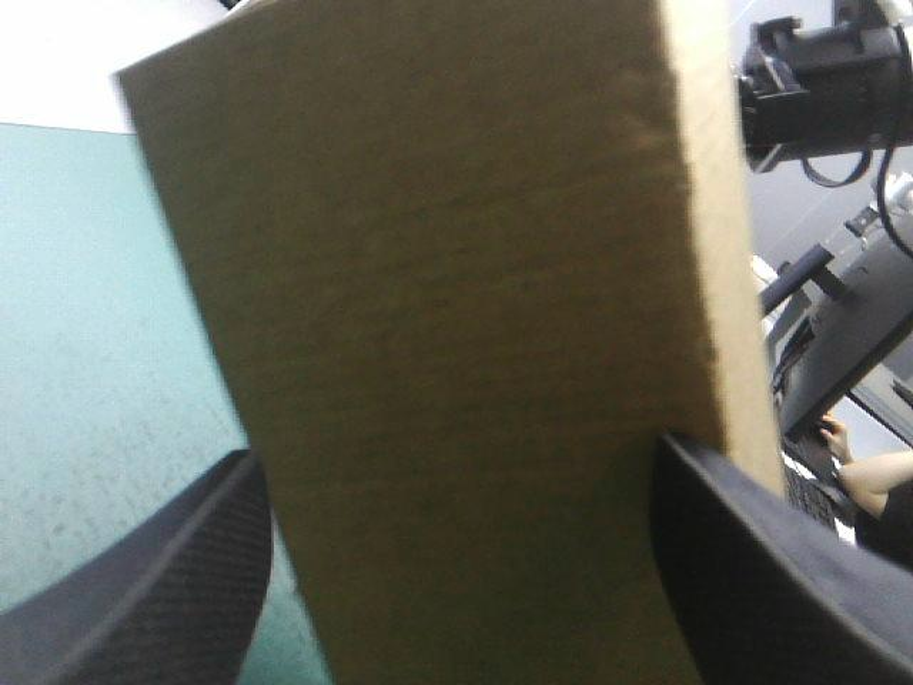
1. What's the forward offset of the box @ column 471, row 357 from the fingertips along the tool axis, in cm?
0.9cm
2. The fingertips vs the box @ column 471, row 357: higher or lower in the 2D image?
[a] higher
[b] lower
[b]
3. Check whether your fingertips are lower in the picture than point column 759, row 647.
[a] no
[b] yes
[a]
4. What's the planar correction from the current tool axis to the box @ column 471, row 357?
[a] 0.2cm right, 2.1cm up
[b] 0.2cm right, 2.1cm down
[a]
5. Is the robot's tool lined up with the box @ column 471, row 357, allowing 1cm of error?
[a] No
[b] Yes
[a]
